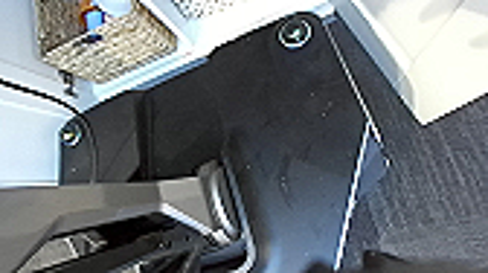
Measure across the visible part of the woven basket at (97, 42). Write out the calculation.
Physical size ≈ 36.7 cm
Endpoints: (39, 42), (175, 42)
Size in the image = 175 - 39 = 136 px
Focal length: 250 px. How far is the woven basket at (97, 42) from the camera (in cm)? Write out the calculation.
Depth = focal length * physical size / size in the image = 250 * 36.7 / 136 = 67.5 cm
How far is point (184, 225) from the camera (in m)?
0.311
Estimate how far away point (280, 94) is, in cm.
44.9
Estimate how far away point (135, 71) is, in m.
0.811
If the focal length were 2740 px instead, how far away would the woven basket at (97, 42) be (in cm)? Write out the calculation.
Depth = focal length * physical size / size in the image = 2740 * 36.7 / 136 = 739.4 cm
